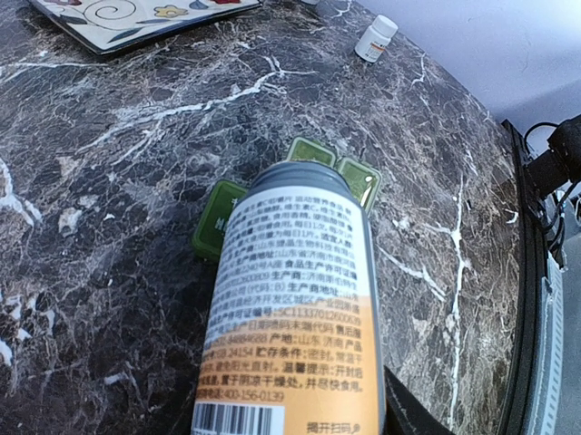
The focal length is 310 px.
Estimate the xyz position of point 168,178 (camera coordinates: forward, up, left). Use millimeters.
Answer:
(170, 24, 66)

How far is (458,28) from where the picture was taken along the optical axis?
1.569ft

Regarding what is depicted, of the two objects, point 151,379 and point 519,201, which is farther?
point 519,201

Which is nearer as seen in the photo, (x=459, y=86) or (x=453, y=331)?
(x=453, y=331)

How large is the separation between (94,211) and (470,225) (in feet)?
1.023

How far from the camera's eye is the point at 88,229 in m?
0.138

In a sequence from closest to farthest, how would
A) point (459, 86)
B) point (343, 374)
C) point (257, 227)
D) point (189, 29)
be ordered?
1. point (343, 374)
2. point (257, 227)
3. point (189, 29)
4. point (459, 86)

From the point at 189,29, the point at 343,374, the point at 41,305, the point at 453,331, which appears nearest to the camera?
the point at 343,374

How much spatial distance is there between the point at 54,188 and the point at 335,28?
0.391 metres

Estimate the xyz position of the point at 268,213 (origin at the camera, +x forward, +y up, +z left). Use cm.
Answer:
(9.0, 0.2, 0.4)

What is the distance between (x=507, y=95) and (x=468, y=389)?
614 millimetres

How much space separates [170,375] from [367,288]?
10.1 centimetres

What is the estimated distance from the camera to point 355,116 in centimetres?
27.3

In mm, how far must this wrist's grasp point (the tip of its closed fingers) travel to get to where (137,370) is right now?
74

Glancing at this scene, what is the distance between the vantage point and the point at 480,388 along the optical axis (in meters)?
0.184

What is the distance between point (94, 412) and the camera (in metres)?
0.101

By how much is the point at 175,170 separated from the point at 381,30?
0.300m

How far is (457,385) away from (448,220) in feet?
0.473

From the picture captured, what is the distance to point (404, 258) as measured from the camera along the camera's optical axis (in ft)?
0.696

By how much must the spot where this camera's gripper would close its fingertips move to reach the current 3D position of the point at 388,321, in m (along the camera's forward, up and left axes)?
(0.089, -0.010, -0.064)

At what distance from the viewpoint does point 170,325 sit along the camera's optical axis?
0.135m

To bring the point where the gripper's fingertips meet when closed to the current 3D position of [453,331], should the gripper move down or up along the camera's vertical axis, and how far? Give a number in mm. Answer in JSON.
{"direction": "down", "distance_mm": 30}

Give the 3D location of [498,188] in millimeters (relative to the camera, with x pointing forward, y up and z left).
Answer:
(344, 41, -286)

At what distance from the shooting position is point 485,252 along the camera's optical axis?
261 mm

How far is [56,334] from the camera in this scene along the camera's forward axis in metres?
0.110

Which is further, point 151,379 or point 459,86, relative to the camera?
point 459,86

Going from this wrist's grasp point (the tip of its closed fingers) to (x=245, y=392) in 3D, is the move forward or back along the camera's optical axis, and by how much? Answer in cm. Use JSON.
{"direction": "back", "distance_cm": 3.5}
